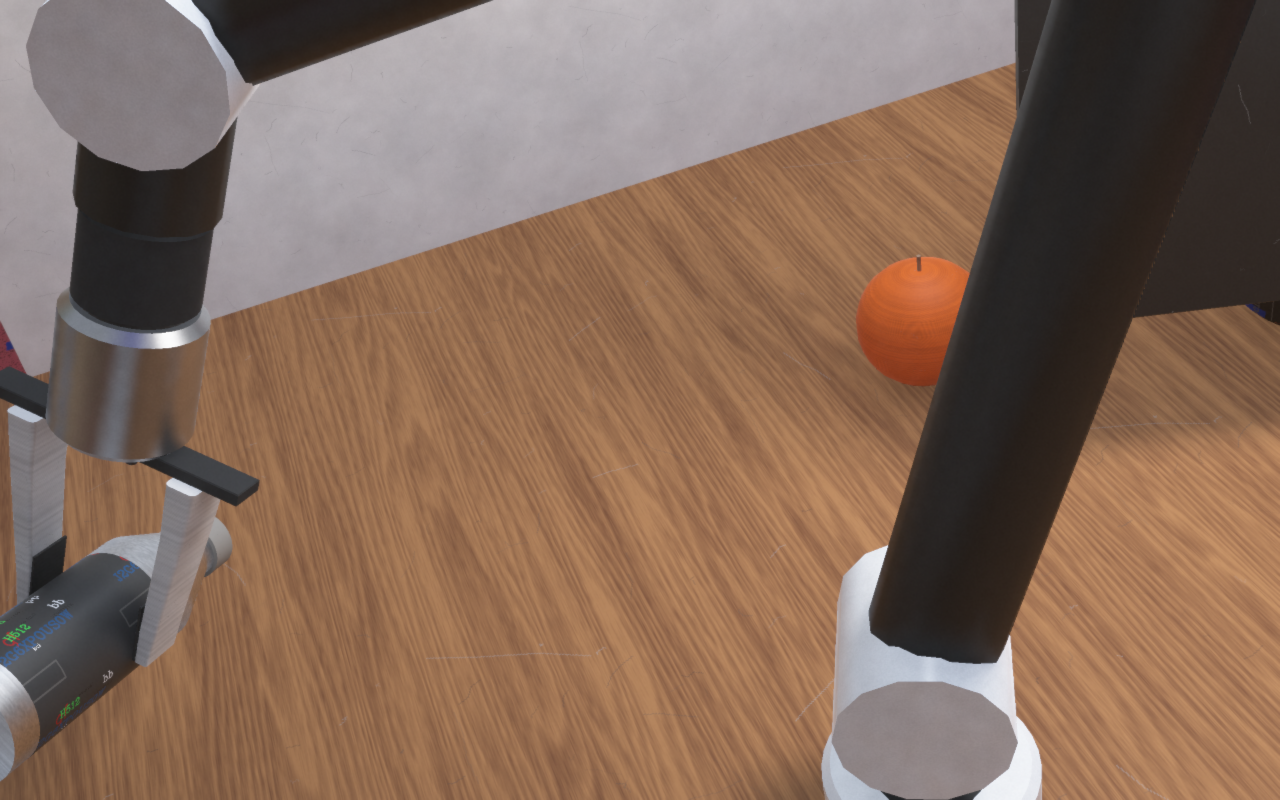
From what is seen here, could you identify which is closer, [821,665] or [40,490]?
[40,490]

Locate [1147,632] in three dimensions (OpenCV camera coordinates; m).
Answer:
(0.249, 0.114, 0.757)

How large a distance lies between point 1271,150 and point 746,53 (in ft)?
2.490

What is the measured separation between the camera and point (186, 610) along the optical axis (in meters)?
0.712

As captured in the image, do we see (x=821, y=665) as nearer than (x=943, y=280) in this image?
Yes

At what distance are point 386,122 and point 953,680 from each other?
906 mm

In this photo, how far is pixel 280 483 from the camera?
96.7 centimetres

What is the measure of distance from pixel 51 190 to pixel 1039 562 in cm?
88.5

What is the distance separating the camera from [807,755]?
73.1 cm

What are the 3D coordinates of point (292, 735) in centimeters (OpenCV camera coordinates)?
(-17.9, 17.3, 79.5)

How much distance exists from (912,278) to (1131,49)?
0.469 metres

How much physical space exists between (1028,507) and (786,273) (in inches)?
21.02

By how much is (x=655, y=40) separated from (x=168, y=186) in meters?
0.885

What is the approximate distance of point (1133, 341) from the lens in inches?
37.09

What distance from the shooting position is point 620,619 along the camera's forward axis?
82.3 cm

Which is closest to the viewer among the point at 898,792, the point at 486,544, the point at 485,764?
the point at 898,792

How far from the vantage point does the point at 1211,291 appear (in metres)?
0.780

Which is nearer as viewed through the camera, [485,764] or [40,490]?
[40,490]

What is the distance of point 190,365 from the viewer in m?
0.617

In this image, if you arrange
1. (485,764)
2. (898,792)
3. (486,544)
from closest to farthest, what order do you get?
(898,792) → (485,764) → (486,544)

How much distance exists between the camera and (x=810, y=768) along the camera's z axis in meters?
0.725

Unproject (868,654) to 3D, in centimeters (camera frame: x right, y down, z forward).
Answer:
(9.0, 10.1, 61.1)

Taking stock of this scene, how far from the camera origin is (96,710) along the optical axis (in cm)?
83.3
